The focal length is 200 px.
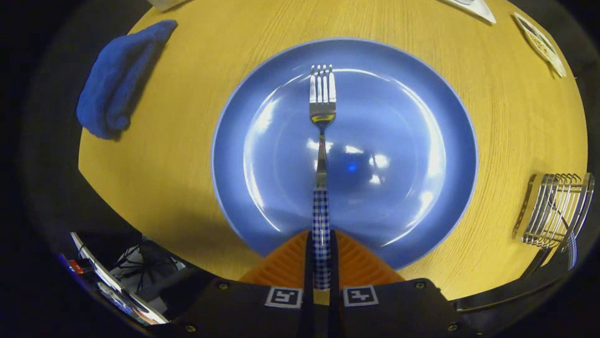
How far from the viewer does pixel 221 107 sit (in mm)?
184

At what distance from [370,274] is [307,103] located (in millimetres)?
143

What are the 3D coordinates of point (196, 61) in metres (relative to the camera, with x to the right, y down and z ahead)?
(-0.131, -0.143, 0.191)

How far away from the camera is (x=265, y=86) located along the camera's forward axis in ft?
0.489

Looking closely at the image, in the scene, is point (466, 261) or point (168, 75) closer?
point (466, 261)

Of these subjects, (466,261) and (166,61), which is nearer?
(466,261)

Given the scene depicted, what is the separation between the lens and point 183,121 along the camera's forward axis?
194 mm

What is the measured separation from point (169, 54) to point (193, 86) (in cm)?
10.6

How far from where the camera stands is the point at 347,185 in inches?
6.18

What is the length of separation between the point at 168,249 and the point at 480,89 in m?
0.436

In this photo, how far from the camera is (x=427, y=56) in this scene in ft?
0.481

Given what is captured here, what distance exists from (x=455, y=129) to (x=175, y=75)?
1.023 feet

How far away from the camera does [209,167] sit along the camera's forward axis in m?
0.187

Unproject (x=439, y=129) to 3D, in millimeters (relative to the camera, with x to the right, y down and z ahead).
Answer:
(115, -36, 137)

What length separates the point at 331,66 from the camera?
14.6 centimetres

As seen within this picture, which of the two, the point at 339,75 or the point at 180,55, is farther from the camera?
the point at 180,55

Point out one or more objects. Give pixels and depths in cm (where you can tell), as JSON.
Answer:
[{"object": "worktop", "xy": [181, 173], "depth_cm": 19.5}, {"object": "fork", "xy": [322, 173], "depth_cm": 15.2}, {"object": "blue plate", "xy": [417, 110], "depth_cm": 14.0}, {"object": "wire cutlery holder", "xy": [558, 206]}]

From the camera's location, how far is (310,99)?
15.2 centimetres
